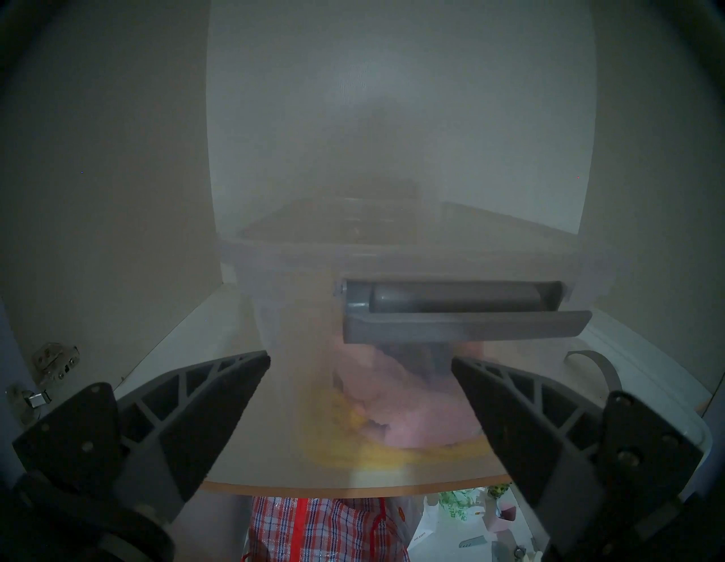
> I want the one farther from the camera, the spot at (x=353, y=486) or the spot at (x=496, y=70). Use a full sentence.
Between the spot at (x=496, y=70) and the spot at (x=353, y=486), the one that lies farther from the camera is the spot at (x=496, y=70).
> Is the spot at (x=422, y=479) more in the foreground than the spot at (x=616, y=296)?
yes
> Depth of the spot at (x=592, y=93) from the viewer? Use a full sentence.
From where the picture was taken, the spot at (x=592, y=93) is about 0.570 meters away.
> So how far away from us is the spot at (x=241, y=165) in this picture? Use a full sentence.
The spot at (x=241, y=165) lies at roughly 0.601 meters from the camera.
